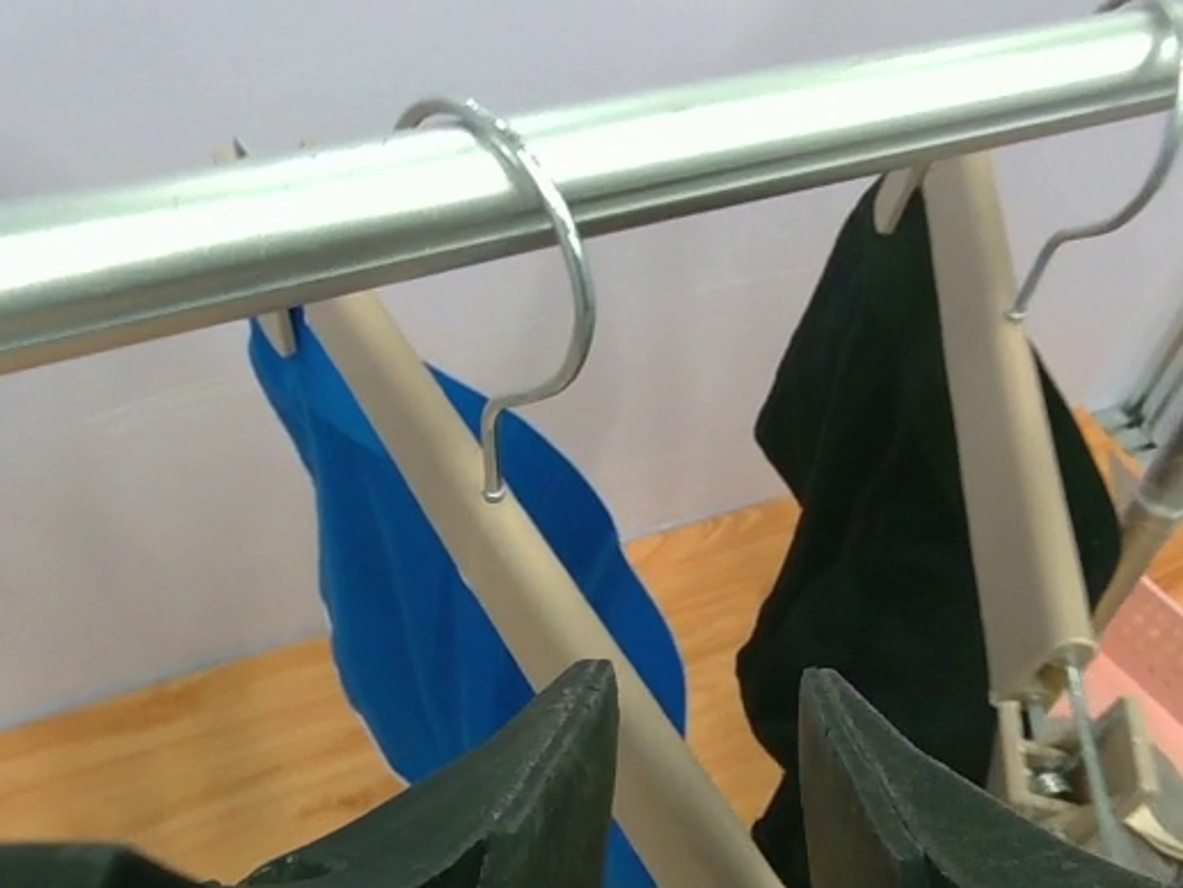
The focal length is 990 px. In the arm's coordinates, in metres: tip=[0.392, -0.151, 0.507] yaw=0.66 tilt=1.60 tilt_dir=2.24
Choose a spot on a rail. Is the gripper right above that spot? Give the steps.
Rail: at (170, 230)
Going straight down, the gripper lands at: (680, 775)
Error right in the image ≈ -0.072 m
Error up in the image ≈ 0.025 m
Image right, in the arm's axes = (cos(yaw), sin(yaw)) = (cos(0.66), sin(0.66)) = (0.790, 0.613)
Image up, in the arm's axes = (-sin(yaw), cos(yaw)) = (-0.613, 0.790)
Move = error right * image right + error up * image up = -0.072 * (0.790, 0.613) + 0.025 * (-0.613, 0.790) = (-0.072, -0.024) m
New position = tip + move = (0.392, -0.151) + (-0.072, -0.024) = (0.320, -0.175) m
Distance to move = sqrt((-0.072)^2 + (-0.024)^2) = 0.076 m
Lined up (within 0.02 m)? 0.076 >= 0.02, so no
